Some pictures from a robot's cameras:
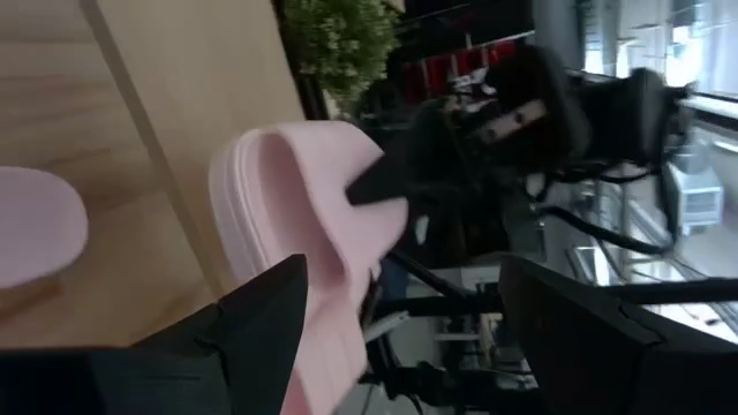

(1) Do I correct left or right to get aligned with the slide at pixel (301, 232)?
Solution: left
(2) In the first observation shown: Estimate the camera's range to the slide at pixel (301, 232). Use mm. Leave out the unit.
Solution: 190
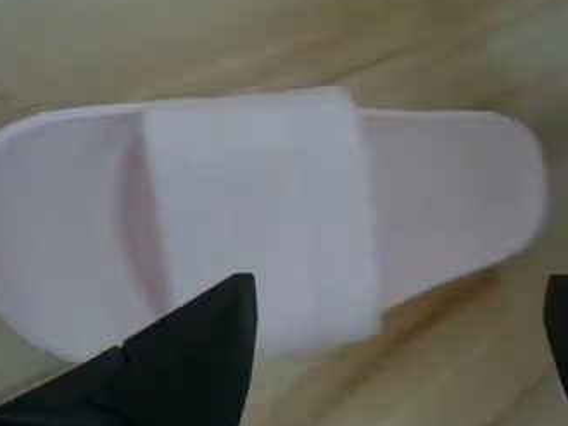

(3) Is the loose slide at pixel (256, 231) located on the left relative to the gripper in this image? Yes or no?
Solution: yes
